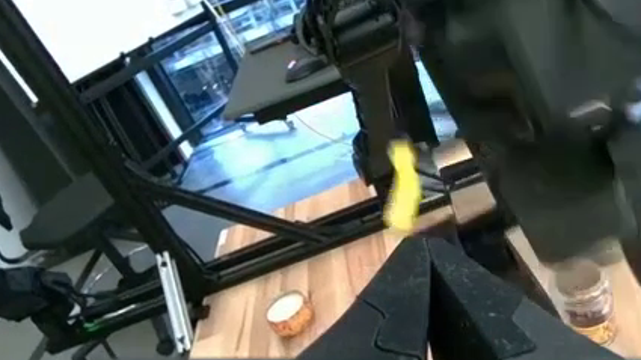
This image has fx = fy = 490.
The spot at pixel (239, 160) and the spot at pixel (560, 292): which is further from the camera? The spot at pixel (239, 160)
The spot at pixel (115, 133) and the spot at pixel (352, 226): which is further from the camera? The spot at pixel (115, 133)
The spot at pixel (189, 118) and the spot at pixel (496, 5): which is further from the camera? The spot at pixel (189, 118)
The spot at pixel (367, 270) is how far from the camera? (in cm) 72.3 cm
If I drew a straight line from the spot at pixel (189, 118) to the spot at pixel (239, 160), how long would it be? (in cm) 54.6 cm
